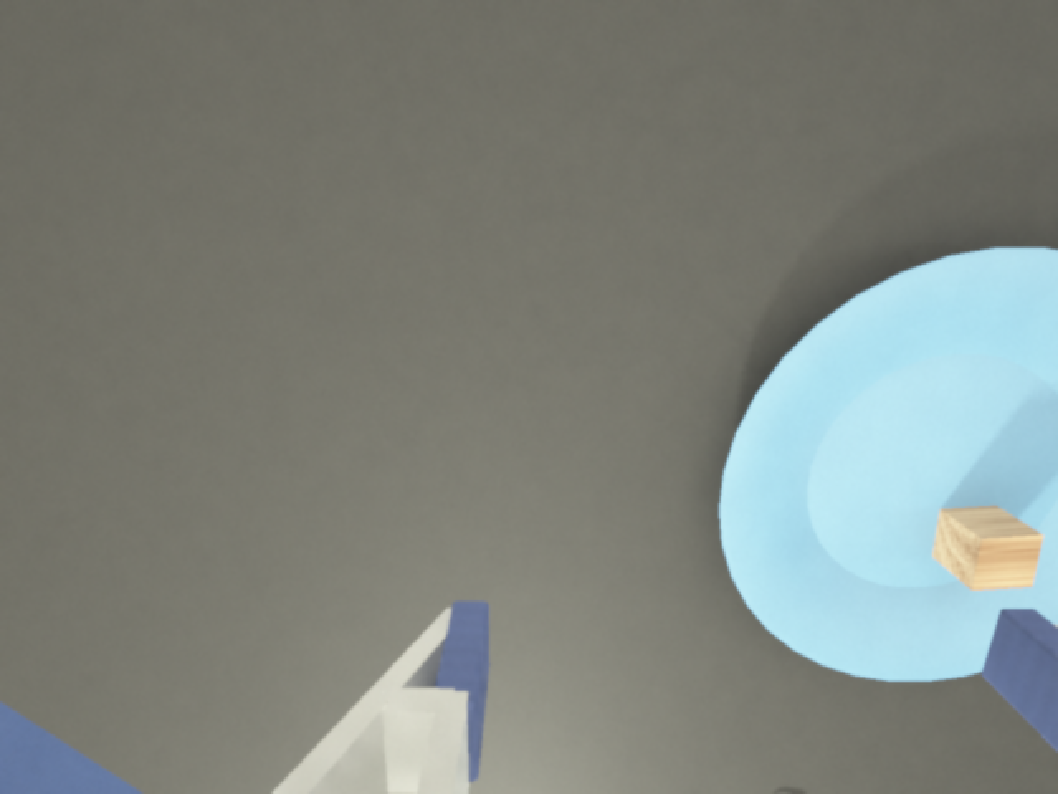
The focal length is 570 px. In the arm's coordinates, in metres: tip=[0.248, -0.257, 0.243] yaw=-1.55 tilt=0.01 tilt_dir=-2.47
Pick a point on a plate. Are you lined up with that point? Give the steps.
Plate: pixel (895, 455)
Going straight down, the gripper lands at: (602, 363)
Error right in the image ≈ 0.129 m
Error up in the image ≈ -0.039 m
Image right, in the arm's axes = (cos(yaw), sin(yaw)) = (cos(-1.55), sin(-1.55)) = (0.021, -1.000)
Image up, in the arm's axes = (-sin(yaw), cos(yaw)) = (1.000, 0.021)
Move = error right × image right + error up × image up = 0.129 × (0.021, -1.000) + (-0.039) × (1.000, 0.021) = (-0.036, -0.130) m
Target = tip + move = (0.248, -0.257) + (-0.036, -0.130) = (0.212, -0.387) m
Length of the move = √((-0.036)² + (-0.130)²) = 0.135 m
Lined up (within 0.02 m)? 0.135 ≥ 0.02, so no
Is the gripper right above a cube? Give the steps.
Cube: pixel (987, 548)
Going straight down, the gripper lands at: (602, 363)
Error right in the image ≈ 0.159 m
Error up in the image ≈ -0.069 m
Image right, in the arm's axes = (cos(yaw), sin(yaw)) = (cos(-1.55), sin(-1.55)) = (0.021, -1.000)
Image up, in the arm's axes = (-sin(yaw), cos(yaw)) = (1.000, 0.021)
Move = error right × image right + error up × image up = 0.159 × (0.021, -1.000) + (-0.069) × (1.000, 0.021) = (-0.066, -0.160) m
Target = tip + move = (0.248, -0.257) + (-0.066, -0.160) = (0.182, -0.417) m
Length of the move = √((-0.066)² + (-0.160)²) = 0.173 m
Lined up (within 0.02 m)? 0.173 ≥ 0.02, so no
